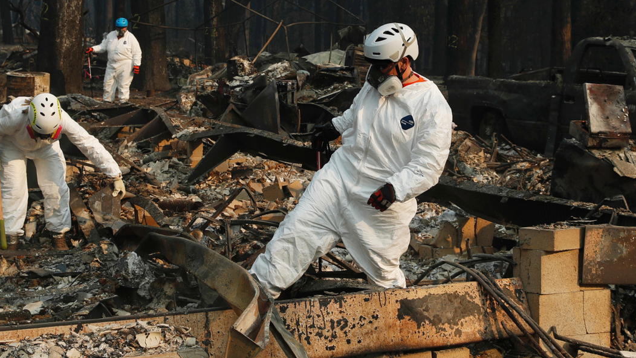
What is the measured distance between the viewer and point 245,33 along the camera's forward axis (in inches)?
757

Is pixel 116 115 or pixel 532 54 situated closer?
pixel 116 115

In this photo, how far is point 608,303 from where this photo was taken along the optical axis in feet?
15.4

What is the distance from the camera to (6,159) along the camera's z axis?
24.1ft

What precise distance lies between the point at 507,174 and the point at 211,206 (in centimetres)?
350

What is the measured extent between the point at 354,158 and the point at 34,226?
14.2ft

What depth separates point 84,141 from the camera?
718 cm

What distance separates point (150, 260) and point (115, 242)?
3.70ft

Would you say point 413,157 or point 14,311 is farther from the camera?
point 14,311

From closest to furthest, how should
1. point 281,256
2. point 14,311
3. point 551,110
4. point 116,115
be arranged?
point 281,256, point 14,311, point 551,110, point 116,115

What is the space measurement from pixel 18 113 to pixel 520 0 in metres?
36.4

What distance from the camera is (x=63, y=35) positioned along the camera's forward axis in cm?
1491

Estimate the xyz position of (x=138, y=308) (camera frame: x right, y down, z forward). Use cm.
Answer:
(-111, 81, 518)

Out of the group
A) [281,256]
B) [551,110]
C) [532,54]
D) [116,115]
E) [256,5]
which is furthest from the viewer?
[256,5]

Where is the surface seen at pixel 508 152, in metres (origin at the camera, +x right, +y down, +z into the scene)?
(2.55, -0.35, 10.78)

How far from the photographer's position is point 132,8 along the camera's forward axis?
63.8 ft

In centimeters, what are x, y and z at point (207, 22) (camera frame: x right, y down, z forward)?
(-271, -385, 2008)

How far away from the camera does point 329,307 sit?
409 centimetres

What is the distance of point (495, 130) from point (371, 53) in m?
7.10

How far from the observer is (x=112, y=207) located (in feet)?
25.2

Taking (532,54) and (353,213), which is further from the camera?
(532,54)

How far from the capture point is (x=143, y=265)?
550cm

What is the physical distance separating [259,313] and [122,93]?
42.2 feet
